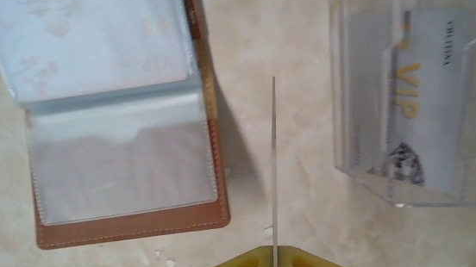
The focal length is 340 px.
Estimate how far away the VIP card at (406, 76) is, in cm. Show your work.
Real size ~ 8.3 cm
Opposite edges: (406, 13), (406, 181)
Size in pixels = 181 - 13 = 168 px
Depth = focal length * real size / size in pixels = 340 * 8.3 / 168 = 16.8 cm
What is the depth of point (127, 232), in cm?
17.7
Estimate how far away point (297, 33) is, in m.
0.178
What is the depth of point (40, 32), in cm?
16.0
